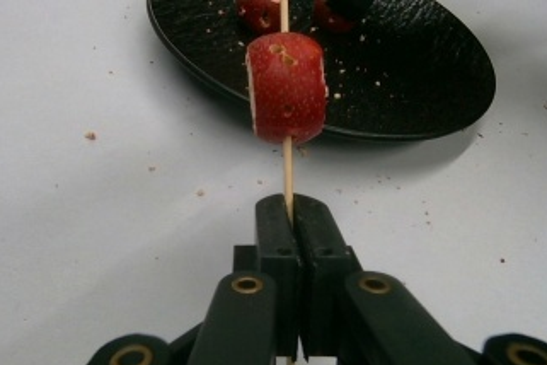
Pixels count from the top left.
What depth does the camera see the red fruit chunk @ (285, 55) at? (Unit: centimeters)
8.3 cm

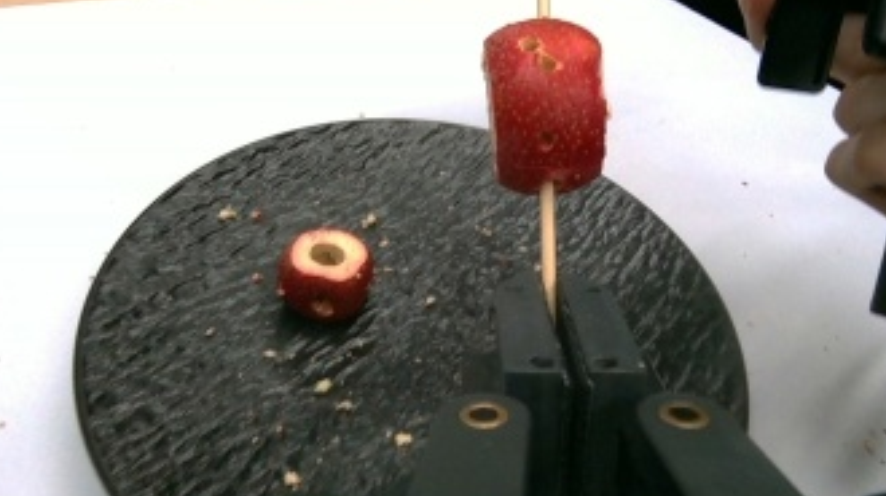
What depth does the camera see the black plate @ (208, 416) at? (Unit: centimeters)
15.8 cm

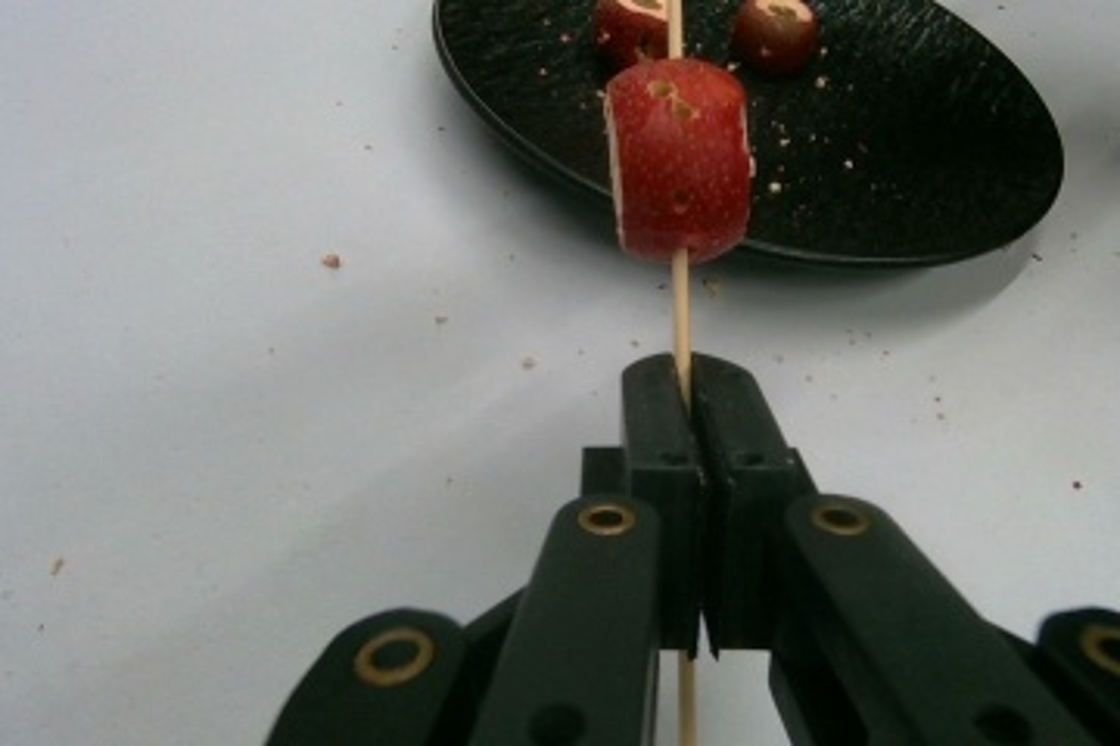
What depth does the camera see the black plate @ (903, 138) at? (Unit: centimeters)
22.7 cm

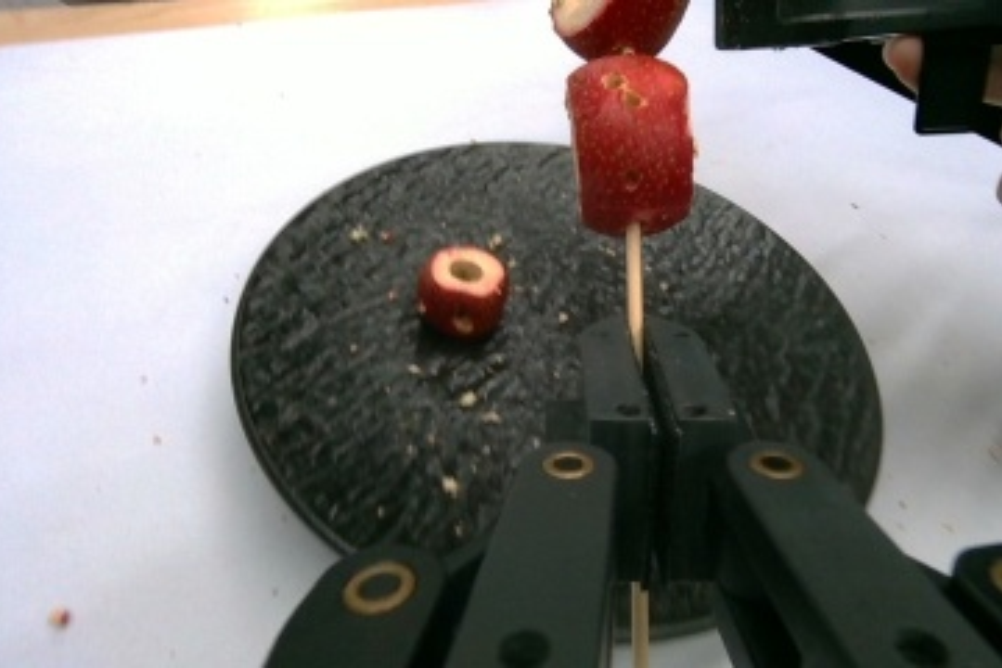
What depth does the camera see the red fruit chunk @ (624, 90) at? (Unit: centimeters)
8.4 cm

